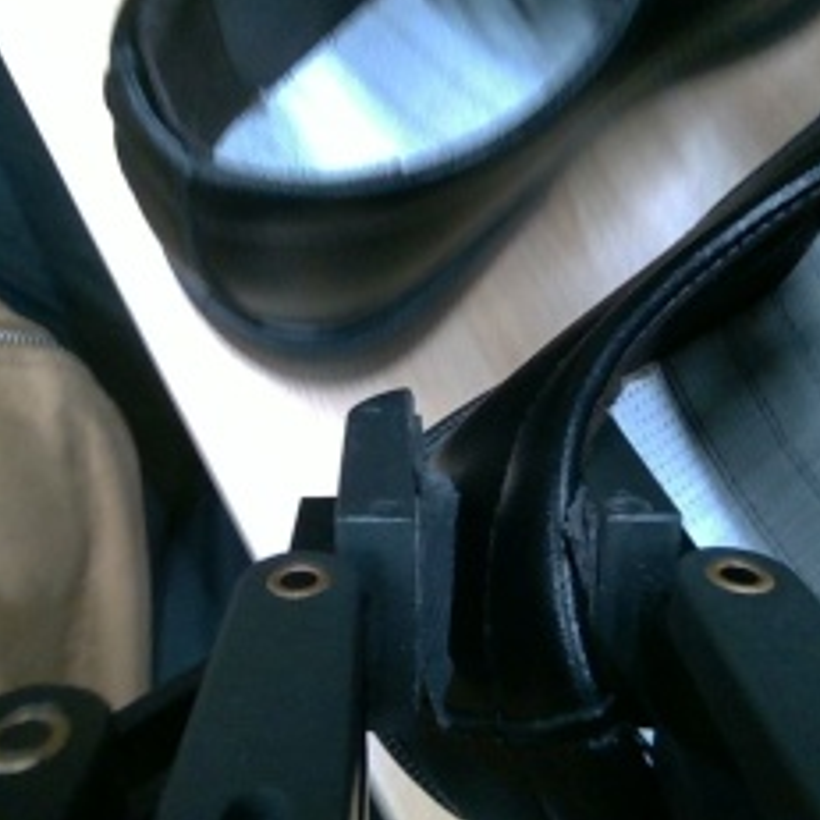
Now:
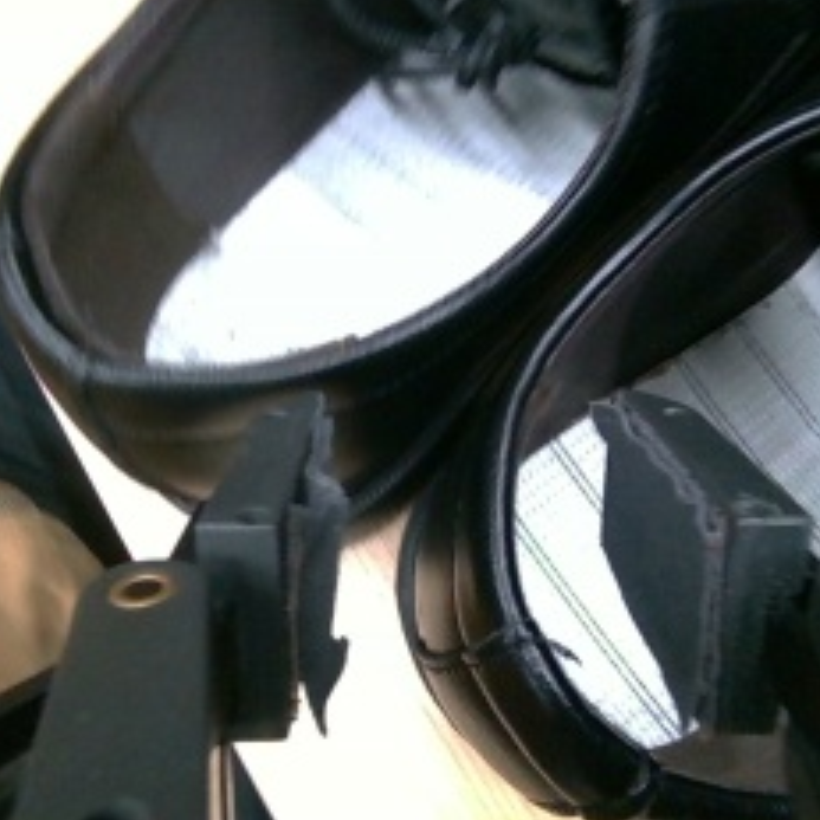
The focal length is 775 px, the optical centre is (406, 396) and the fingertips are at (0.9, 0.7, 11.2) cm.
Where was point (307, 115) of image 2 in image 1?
out of view
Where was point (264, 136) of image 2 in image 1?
[313, 8]
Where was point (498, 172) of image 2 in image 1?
[513, 61]
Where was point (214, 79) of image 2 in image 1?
out of view
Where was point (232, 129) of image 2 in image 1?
out of view
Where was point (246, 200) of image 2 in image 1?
[290, 65]
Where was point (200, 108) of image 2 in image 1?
out of view
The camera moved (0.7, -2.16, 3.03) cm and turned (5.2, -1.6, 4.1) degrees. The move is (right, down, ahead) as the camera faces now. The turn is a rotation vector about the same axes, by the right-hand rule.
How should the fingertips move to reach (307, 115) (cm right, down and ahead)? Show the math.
Same point in image 1: out of view, so can't triangulate
Depth by eye: about 18.8 cm
Right of the camera = (x - centre x) * depth / focal length = (307 - 406) * 18.8 / 775 = -2.4 cm
Down from the camera = (y - centre y) * depth / focal length = (115 - 396) * 18.8 / 775 = -6.8 cm
Offset = (right, down, depth) - fingertips = (-2.4, -6.8, 18.8) - (0.9, 0.7, 11.2) = (-3.3, -7.5, 7.6) cm
Is that point where the fingertips would close? no
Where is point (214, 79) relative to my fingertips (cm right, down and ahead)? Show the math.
Same point in image 1: out of view, so can't triangulate
Depth by eye: about 15.5 cm
Right of the camera = (x - centre x) * depth / focal length = (214 - 406) * 15.5 / 775 = -3.8 cm
Down from the camera = (y - centre y) * depth / focal length = (79 - 396) * 15.5 / 775 = -6.3 cm
Offset = (right, down, depth) - fingertips = (-3.8, -6.3, 15.5) - (0.9, 0.7, 11.2) = (-4.7, -7.0, 4.3) cm
Is that point where the fingertips would close? no
